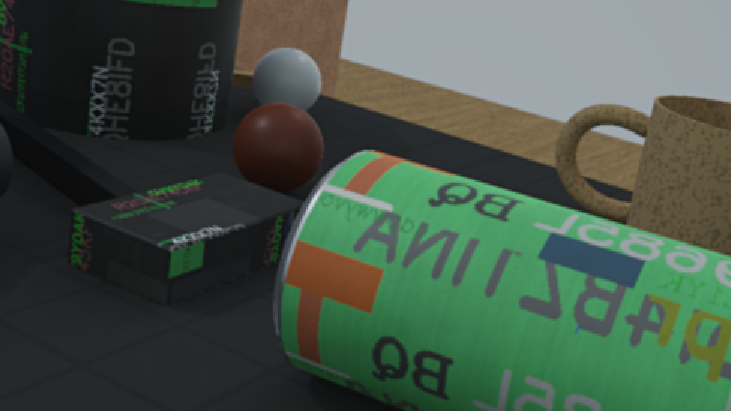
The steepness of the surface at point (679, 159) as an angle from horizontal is 89 deg.
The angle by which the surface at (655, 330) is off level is 51 deg.
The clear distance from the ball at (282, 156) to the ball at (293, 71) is 10 cm.
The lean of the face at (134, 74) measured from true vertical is 1 deg.
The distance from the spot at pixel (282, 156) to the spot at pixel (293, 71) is 15 cm.
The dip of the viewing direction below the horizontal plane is 18 deg.
